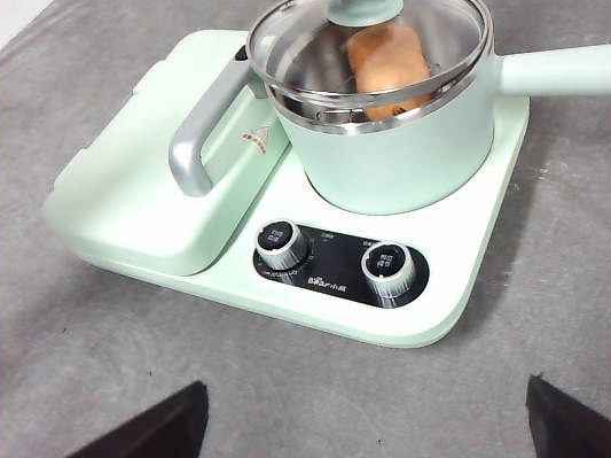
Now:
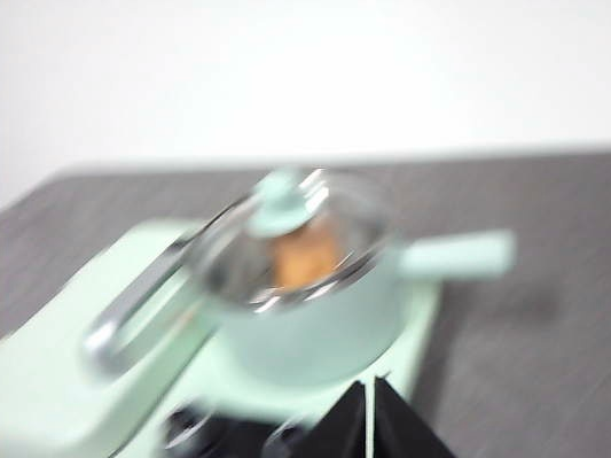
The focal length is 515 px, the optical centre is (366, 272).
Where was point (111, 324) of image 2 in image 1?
[190, 141]
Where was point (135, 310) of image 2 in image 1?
[213, 125]
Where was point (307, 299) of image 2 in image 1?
[397, 116]
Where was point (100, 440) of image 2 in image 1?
[196, 254]
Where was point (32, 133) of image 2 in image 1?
out of view
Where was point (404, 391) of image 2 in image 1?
[491, 218]
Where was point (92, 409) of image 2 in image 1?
[184, 224]
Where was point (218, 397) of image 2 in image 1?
[301, 217]
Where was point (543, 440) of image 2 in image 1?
out of view
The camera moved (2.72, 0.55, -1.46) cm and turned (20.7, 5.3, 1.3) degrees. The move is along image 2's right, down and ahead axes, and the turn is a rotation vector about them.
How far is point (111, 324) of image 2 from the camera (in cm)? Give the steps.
Same point in image 1: (190, 141)
Lens distortion: small
Corrected for the turn = (190, 141) rotated by (-20.7, -5.3, -1.3) degrees = (139, 333)
Disparity in x = 139 - 111 = 28 px
Pixels from centre = 139 - 366 = -227 px
Depth = (focal length · move right - pixels from centre · move ahead) / disparity = (515 · 2.72 - (-227) · (-1.46)) / 28 = (1400.8 - 331.42) / 28 = 1069.38 / 28 = 38.2 cm
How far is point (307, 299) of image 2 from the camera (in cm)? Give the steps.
Same point in image 1: (397, 116)
Lens distortion: small
Corrected for the turn = (397, 116) rotated by (-20.7, -5.3, -1.3) degrees = (347, 307)
Disparity in x = 347 - 307 = 40 px
Pixels from centre = 347 - 366 = -19 px
Depth = (focal length · move right - pixels from centre · move ahead) / disparity = (515 · 2.72 - (-19) · (-1.46)) / 40 = (1400.8 - 27.74) / 40 = 1373.06 / 40 = 34.3 cm
